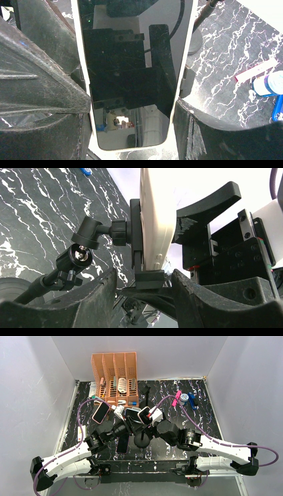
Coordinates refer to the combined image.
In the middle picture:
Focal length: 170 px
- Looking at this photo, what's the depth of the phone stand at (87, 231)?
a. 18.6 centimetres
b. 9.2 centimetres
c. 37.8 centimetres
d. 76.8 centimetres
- a. 18.6 centimetres
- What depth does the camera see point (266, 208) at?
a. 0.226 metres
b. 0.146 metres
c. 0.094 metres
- b. 0.146 metres
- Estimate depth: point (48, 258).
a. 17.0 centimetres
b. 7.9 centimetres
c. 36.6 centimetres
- c. 36.6 centimetres
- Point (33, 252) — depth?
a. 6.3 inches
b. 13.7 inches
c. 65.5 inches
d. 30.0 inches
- b. 13.7 inches
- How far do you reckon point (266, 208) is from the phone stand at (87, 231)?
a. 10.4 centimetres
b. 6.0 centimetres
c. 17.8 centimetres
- c. 17.8 centimetres
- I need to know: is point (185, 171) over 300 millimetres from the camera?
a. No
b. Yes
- b. Yes
